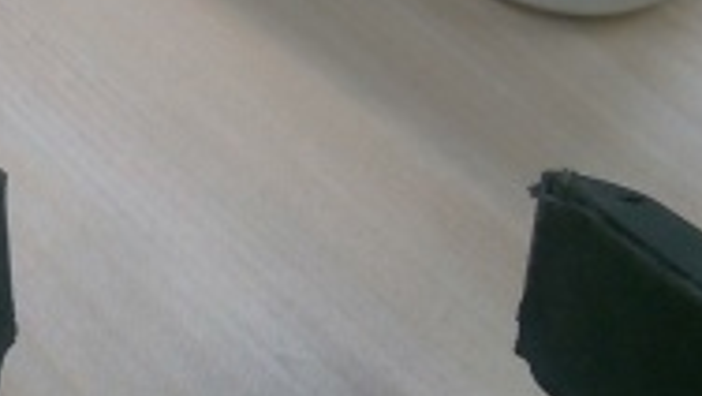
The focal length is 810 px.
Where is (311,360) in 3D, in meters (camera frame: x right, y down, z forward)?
(-0.007, 0.027, 0.138)

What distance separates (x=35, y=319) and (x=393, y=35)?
9.5 centimetres

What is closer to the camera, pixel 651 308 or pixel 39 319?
pixel 651 308

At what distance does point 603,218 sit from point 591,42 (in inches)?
4.07

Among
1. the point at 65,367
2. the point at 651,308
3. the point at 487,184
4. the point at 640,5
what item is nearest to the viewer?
the point at 651,308

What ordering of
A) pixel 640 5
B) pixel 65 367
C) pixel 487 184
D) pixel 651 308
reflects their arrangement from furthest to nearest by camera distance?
pixel 640 5 → pixel 487 184 → pixel 65 367 → pixel 651 308

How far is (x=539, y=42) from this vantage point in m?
0.183

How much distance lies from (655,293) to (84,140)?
0.106 metres

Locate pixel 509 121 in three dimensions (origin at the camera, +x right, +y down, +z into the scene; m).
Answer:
(0.031, -0.015, 0.171)

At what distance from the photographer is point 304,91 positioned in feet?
0.545

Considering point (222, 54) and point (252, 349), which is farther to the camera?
point (222, 54)

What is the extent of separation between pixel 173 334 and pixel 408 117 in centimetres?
6.5

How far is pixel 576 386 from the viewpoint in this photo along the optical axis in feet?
0.312

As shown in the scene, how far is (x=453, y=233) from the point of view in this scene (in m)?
0.155

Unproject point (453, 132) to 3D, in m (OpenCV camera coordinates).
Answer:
(0.019, -0.013, 0.167)

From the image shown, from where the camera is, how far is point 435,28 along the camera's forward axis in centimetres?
18.0

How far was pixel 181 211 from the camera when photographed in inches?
5.81

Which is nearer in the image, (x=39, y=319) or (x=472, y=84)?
(x=39, y=319)

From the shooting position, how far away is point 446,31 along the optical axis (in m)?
0.181

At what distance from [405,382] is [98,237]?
0.192ft

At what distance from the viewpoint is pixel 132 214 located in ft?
0.477

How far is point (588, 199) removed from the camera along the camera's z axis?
9.5cm

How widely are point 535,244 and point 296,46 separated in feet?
0.284
